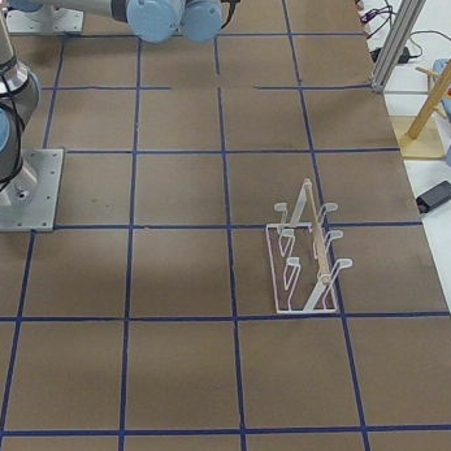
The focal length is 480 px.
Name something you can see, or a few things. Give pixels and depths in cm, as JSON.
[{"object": "white wire cup rack", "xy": [304, 269], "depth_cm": 111.1}, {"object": "black power adapter", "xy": [438, 194], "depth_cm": 129.1}, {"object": "wooden mug tree stand", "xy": [420, 135], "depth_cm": 140.0}]
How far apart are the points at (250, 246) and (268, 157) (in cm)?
28.3
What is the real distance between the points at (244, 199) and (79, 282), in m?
0.460
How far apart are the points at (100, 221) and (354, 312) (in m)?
0.630
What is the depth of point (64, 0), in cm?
70.4
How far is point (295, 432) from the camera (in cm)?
94.1
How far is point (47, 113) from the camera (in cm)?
136.9
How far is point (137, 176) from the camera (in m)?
1.256
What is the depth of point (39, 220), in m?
1.178
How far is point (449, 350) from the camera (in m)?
1.019
